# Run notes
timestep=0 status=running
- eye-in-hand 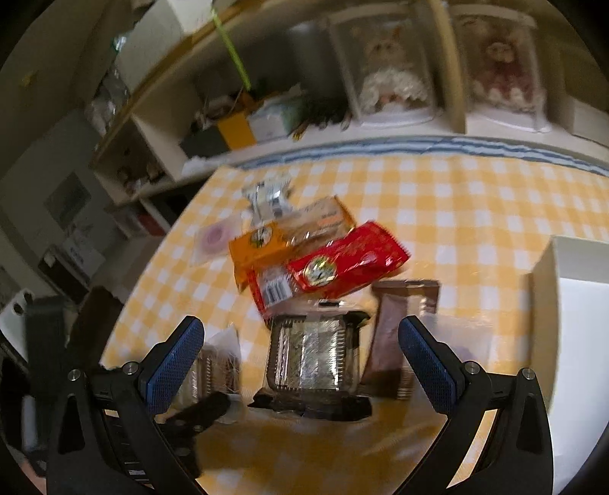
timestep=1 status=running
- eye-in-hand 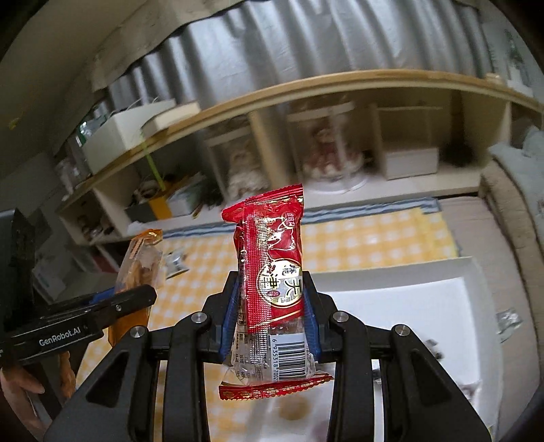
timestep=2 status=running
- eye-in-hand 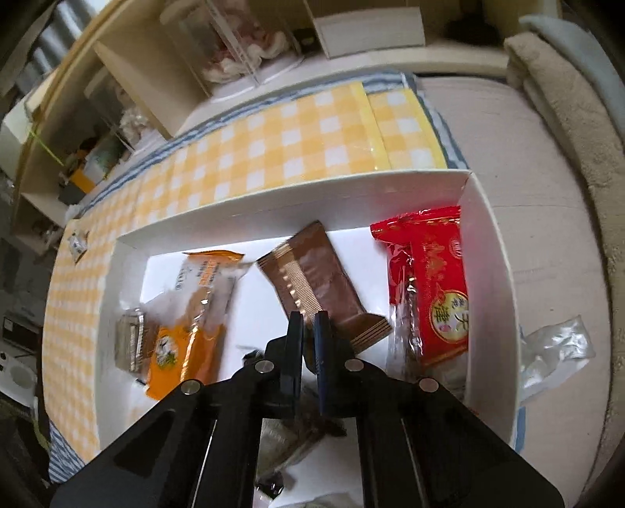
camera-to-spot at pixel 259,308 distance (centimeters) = 16.3
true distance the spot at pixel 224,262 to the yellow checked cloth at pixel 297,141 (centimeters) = 12.7
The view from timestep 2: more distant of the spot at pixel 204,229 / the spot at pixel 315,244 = spot at pixel 204,229
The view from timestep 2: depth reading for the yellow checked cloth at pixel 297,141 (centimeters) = 20.4
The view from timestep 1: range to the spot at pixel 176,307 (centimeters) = 36.3
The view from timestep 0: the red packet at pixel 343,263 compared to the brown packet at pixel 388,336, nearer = brown packet
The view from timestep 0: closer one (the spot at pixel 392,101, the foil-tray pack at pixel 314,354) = foil-tray pack at pixel 314,354
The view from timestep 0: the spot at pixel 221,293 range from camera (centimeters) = 22.9
